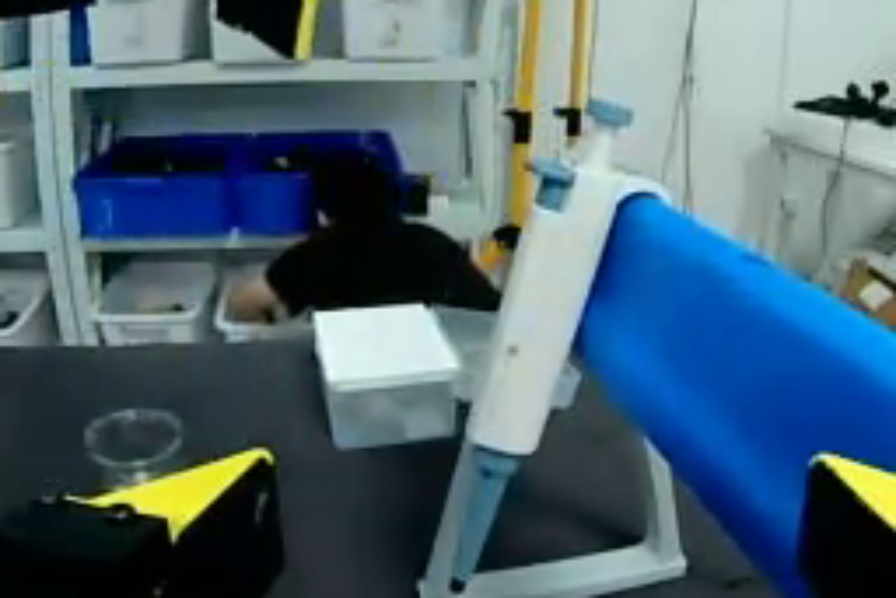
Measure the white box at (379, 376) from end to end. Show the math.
Actual span ≈ 10.3 cm
Edges: (323, 382), (455, 368)
Span in pixels = sqrt((455 - 323)^2 + (382 - 368)^2) = 133 px
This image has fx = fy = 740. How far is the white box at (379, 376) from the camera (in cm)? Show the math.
Depth = focal length * actual span / span in pixels = 740 * 10.3 / 133 = 57.3 cm
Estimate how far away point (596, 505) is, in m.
0.50
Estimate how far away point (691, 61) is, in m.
2.59
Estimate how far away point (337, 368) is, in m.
0.54
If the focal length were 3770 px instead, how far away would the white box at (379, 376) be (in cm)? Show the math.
Depth = focal length * actual span / span in pixels = 3770 * 10.3 / 133 = 292.0 cm
